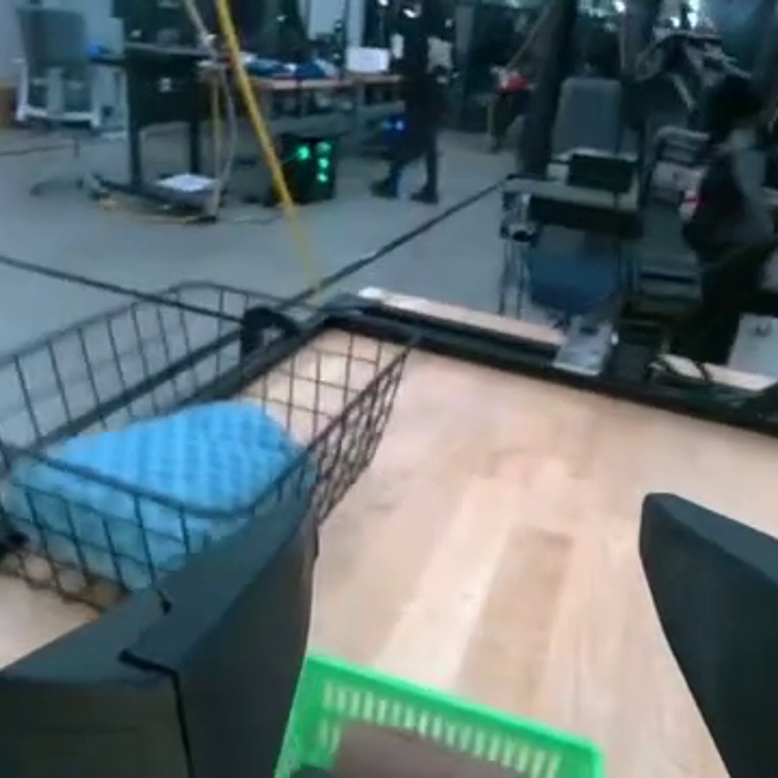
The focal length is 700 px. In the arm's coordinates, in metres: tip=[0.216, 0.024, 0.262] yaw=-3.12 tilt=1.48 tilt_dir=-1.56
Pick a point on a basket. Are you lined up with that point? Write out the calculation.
Basket: at (346, 694)
Spot straight below the gripper: below the image
Error right in the image ≈ -0.018 m
Error up in the image ≈ 0.156 m
Image right, in the arm's axes = (cos(yaw), sin(yaw)) = (cos(-3.12), sin(-3.12)) = (-1.000, -0.022)
Image up, in the arm's axes = (-sin(yaw), cos(yaw)) = (0.022, -1.000)
Move = error right × image right + error up × image up = -0.018 × (-1.000, -0.022) + 0.156 × (0.022, -1.000) = (0.021, -0.156) m
Goal = tip + move = (0.216, 0.024) + (0.021, -0.156) = (0.237, -0.132) m
Length of the move = √(0.021² + (-0.156)²) = 0.157 m
Lined up (within 0.02 m)? 0.157 ≥ 0.02, so no
